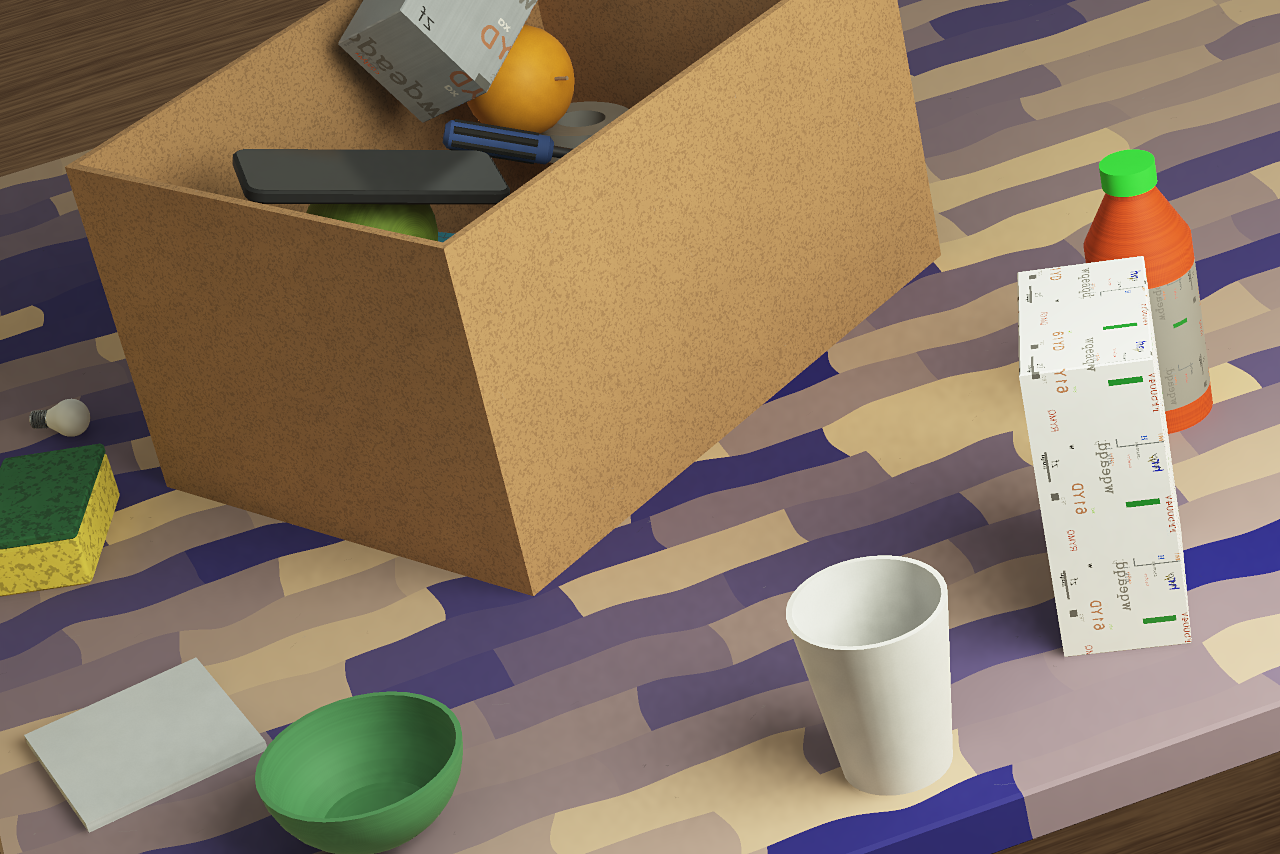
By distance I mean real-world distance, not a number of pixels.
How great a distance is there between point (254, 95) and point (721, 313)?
323mm

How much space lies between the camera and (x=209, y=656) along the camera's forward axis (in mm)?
1832

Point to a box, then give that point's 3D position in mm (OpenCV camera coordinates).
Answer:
[1102, 456], at (225, 14, 1608)

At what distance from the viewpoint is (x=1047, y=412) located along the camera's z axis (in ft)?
5.241

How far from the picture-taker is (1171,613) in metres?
1.652

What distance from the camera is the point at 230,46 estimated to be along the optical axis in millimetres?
4703

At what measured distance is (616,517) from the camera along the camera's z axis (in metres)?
1.862

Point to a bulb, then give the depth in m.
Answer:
(63, 418), 2.068 m

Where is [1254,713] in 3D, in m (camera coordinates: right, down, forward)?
(0.299, 0.139, 1.604)

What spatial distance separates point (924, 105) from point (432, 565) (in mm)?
575

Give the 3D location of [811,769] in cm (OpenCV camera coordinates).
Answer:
(8.5, 17.0, 163.4)

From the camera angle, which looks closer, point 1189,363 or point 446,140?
point 1189,363

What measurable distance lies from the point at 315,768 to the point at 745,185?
43.9 cm

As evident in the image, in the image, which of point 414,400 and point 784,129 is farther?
point 784,129

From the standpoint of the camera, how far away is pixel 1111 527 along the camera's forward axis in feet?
5.343

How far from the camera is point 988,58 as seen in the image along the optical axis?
2.291 metres

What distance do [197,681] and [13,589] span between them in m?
0.182

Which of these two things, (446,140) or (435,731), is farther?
(446,140)

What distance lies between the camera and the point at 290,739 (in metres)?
1.678
